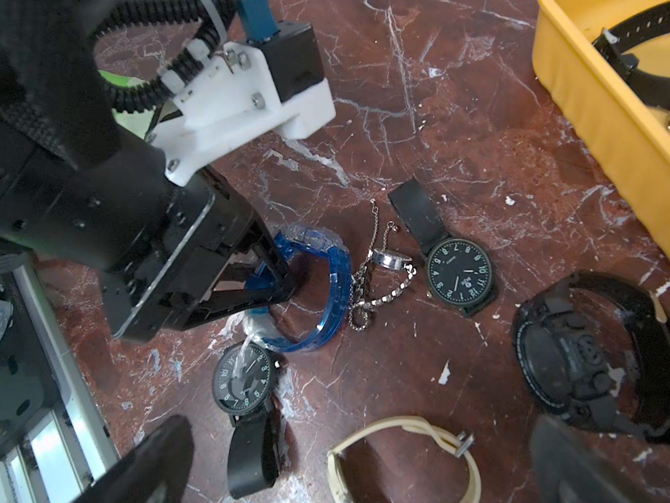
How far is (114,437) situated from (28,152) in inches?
7.88

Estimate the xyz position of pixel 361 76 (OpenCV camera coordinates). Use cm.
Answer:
(2.3, -14.2, 29.6)

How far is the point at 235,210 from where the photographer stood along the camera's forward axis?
15.4 cm

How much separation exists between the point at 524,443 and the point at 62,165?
9.24 inches

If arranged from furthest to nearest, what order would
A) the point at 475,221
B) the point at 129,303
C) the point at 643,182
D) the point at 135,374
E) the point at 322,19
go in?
the point at 322,19 > the point at 135,374 > the point at 475,221 > the point at 643,182 > the point at 129,303

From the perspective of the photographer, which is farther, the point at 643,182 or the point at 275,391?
the point at 275,391

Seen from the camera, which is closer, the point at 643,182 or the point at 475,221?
the point at 643,182

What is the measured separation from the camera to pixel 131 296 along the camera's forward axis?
148 millimetres

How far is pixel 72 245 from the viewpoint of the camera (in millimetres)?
139

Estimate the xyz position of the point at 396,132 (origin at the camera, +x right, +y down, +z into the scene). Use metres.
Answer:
(0.049, -0.088, 0.267)

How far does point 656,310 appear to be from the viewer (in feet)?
0.536

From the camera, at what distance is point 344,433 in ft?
0.683

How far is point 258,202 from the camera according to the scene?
28.1 cm

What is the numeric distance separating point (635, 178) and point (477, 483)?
17.1 centimetres

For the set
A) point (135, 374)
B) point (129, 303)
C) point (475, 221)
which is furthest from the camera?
point (135, 374)

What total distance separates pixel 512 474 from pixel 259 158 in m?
0.265

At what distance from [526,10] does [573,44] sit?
13.0cm

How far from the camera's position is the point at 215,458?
0.739 ft

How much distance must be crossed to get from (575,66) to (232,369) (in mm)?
268

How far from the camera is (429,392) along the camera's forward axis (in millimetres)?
202

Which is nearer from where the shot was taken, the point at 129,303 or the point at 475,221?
the point at 129,303

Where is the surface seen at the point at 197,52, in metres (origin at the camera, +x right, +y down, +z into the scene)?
(-0.050, -0.068, 0.128)

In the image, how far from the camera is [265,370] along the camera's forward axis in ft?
0.737
